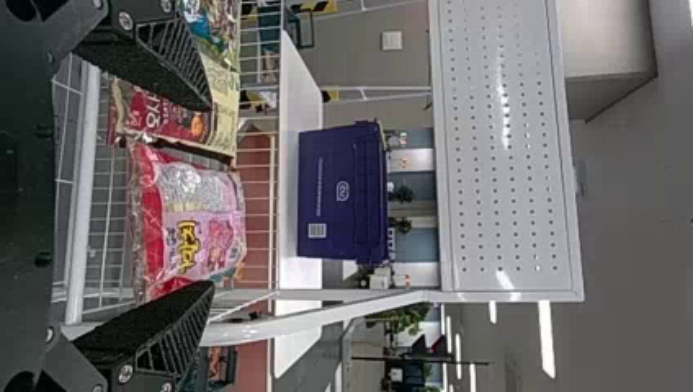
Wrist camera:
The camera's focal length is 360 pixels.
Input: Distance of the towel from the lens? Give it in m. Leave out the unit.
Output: No towel in this image.
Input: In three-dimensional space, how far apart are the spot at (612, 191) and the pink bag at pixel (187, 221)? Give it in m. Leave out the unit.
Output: 2.93
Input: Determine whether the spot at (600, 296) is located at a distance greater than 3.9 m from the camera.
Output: Nope.
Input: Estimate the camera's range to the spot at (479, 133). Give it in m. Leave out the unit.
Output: 0.54
